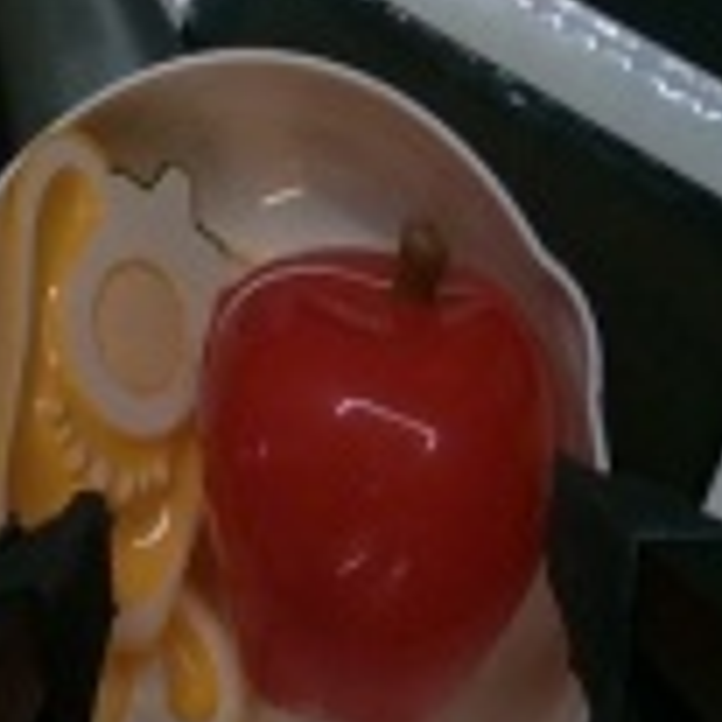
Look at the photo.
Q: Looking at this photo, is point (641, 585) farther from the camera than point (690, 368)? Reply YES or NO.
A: NO
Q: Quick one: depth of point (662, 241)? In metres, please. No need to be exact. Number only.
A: 0.20
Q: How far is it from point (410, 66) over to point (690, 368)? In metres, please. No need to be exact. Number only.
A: 0.07
